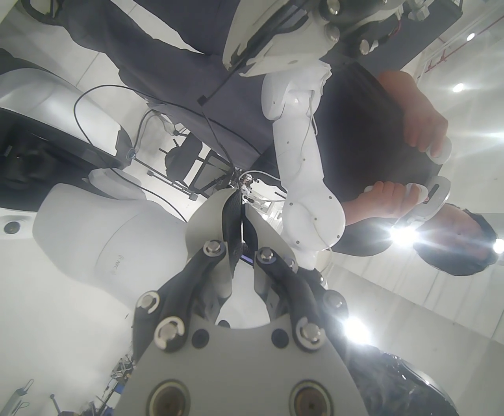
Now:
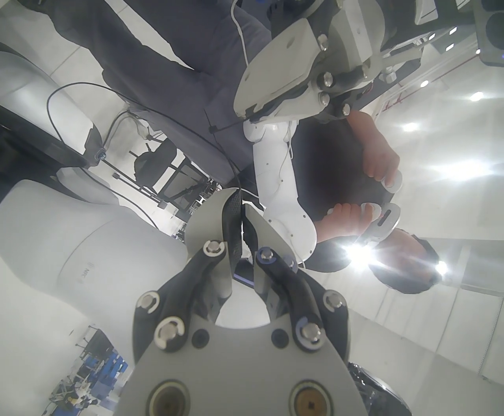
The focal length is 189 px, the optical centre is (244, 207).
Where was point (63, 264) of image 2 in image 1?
[98, 257]
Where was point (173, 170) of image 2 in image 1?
[201, 162]
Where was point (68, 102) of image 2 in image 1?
[94, 107]
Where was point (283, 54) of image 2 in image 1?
out of view
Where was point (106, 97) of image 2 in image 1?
[130, 99]
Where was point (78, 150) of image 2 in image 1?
[109, 152]
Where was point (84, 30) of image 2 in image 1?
[96, 34]
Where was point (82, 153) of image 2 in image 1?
[114, 154]
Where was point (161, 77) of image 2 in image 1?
[173, 67]
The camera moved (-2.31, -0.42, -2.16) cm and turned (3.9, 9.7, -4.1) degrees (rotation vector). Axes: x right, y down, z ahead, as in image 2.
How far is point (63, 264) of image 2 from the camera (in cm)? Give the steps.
Same point in image 1: (98, 257)
Lens distortion: too large to triangulate
Depth by eye ~ 29.8 cm
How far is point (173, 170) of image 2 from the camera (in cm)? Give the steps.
Same point in image 1: (201, 162)
Lens distortion: small
Without the rotation = (201, 162) rotated by (-3.9, -9.7, 4.1) degrees = (170, 169)
Parallax in x = 170 - 173 = -3 px, too small to triangulate
Depth by eye ~ 181.1 cm
